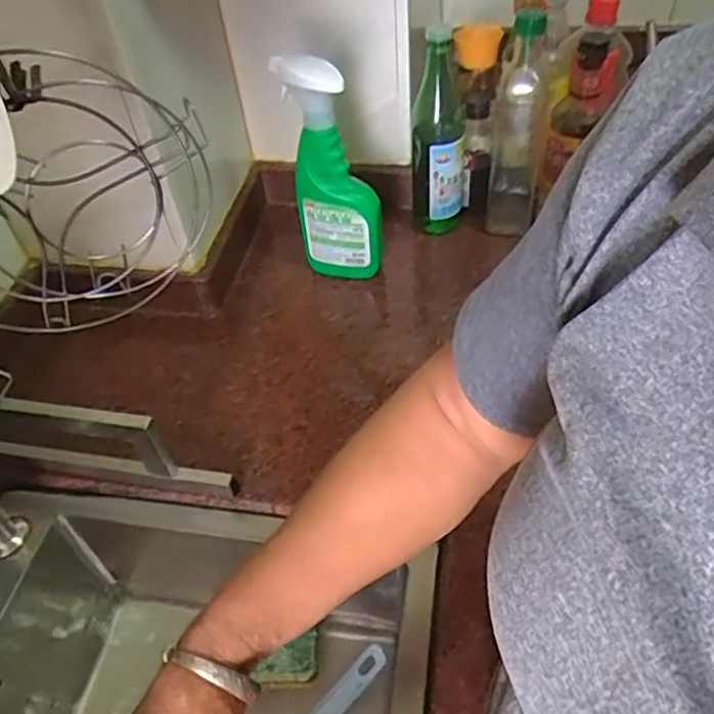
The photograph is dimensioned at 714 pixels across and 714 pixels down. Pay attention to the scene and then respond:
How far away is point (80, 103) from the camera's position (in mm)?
352

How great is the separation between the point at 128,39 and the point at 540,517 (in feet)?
2.151

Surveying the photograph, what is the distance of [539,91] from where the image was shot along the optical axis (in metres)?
0.713

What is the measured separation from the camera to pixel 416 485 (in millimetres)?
393

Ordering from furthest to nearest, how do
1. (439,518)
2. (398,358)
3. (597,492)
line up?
(398,358) > (439,518) > (597,492)

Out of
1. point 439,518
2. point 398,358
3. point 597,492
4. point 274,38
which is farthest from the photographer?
point 274,38

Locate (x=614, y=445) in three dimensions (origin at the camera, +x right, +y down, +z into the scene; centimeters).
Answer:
(8.5, 2.9, 21.4)

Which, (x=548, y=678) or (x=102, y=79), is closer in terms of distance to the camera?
(x=548, y=678)

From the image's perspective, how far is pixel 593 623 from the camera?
21.1 centimetres

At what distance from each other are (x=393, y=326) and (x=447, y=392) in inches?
14.10

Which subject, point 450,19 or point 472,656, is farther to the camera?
point 450,19

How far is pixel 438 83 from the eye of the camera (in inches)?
28.74

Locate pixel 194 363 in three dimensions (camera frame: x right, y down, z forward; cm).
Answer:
(-19.1, 0.8, 76.0)

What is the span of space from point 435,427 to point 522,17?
49.3 cm

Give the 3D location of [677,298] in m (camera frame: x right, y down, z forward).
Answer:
(0.104, -0.019, 0.208)

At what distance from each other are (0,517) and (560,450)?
1.836 ft

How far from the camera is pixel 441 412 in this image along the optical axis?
406 mm

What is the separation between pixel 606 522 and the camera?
20.3 cm

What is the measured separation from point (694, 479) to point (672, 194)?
0.095 metres

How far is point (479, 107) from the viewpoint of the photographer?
2.586ft

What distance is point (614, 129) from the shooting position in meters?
0.233

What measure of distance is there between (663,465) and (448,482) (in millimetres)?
209

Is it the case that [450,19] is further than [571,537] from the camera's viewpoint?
Yes
